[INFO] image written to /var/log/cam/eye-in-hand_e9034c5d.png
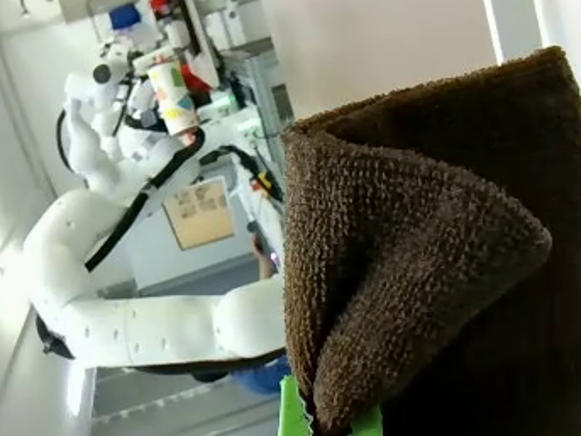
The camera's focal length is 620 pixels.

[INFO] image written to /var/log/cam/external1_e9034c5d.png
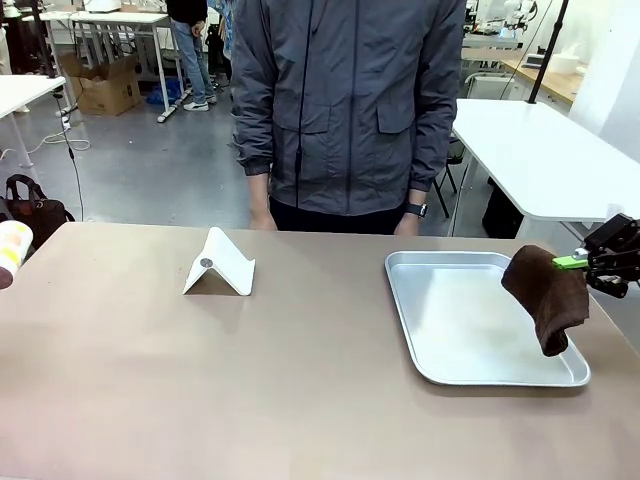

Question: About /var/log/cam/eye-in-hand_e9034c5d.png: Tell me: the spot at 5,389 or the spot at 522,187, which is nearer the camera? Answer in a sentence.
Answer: The spot at 522,187 is nearer the lens.

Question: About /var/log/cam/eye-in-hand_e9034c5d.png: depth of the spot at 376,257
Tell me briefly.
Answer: Around 12.3 cm.

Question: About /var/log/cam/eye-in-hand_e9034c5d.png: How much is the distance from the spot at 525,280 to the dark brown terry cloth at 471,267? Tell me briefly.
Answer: About 2.4 cm, straight-line.

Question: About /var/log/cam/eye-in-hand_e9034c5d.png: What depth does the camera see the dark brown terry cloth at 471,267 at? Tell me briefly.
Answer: Looks like 11.5 cm.

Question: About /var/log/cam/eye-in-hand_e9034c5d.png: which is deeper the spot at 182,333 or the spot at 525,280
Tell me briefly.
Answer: The spot at 182,333.

